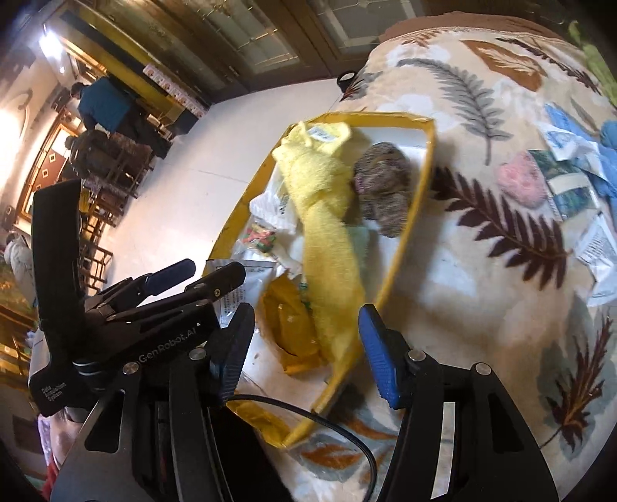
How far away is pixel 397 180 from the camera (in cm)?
16.7

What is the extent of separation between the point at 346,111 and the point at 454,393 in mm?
238

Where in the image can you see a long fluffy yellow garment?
(328, 232)

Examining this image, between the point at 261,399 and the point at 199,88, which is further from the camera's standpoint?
the point at 199,88

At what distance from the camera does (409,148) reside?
20.0 cm

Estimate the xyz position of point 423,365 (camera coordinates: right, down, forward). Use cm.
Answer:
(4.1, 3.9, 6.9)

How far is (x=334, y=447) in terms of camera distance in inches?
6.08

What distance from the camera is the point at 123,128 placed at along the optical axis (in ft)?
5.492

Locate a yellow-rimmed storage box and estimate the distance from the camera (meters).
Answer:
(417, 201), 0.144 meters

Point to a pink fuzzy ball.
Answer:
(521, 184)

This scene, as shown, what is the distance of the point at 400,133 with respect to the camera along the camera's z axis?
7.54 inches

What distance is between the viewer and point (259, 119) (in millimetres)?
1262

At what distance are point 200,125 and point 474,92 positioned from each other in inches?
90.39

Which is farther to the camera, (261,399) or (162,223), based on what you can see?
(162,223)

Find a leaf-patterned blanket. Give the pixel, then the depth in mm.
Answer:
[501,270], 136 mm

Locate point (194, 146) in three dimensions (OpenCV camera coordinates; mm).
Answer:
(-940, -887, 1696)

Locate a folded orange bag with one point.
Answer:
(289,328)

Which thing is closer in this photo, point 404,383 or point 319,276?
point 404,383

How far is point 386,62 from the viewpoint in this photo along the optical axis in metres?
0.272

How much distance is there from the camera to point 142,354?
3.07 inches

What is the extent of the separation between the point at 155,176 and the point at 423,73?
254.7 centimetres

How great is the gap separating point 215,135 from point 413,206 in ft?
5.871
